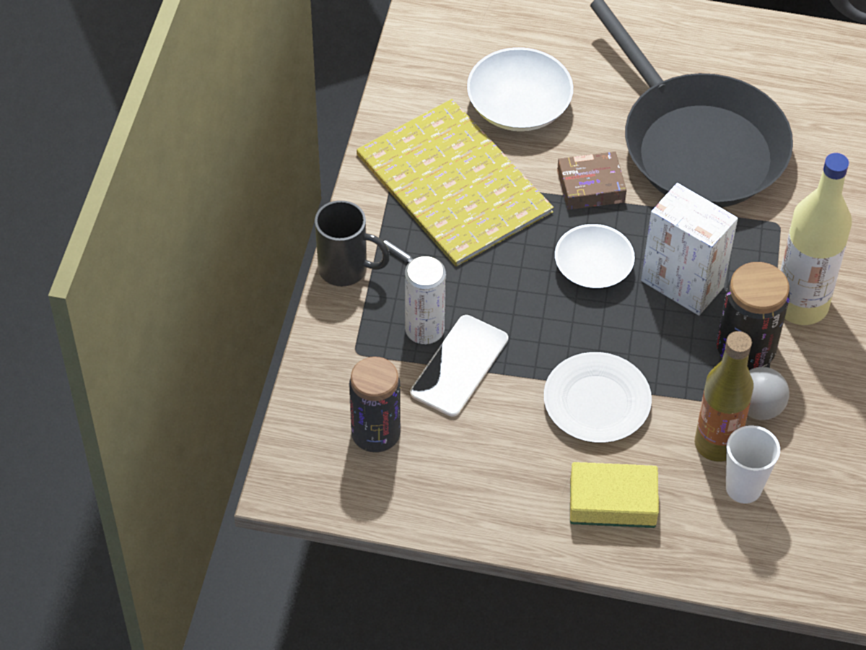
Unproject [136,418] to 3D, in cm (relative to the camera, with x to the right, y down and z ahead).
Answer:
(-38.9, 12.3, 280.3)

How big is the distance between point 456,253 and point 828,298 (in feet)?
1.679

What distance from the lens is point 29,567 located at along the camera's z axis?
11.293 ft

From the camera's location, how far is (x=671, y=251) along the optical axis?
285.9 cm

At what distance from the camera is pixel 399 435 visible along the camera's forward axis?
279.2cm

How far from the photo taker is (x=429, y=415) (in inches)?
111.16

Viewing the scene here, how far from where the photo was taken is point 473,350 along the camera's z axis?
2.873 metres

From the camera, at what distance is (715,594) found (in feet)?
8.768

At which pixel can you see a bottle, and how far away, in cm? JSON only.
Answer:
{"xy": [725, 399], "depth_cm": 267.1}

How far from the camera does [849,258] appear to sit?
2.980 m

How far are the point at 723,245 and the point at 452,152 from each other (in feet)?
1.476

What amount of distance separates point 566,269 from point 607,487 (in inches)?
14.55

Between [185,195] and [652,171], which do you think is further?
[652,171]

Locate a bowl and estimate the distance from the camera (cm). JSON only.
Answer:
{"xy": [519, 89], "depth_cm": 315.1}

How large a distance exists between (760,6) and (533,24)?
0.717m

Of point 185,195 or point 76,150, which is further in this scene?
point 76,150

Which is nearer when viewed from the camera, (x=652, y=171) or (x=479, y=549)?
(x=479, y=549)

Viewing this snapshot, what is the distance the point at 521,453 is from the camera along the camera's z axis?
9.154 ft

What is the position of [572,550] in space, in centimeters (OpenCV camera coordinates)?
(17.7, 28.6, 270.7)
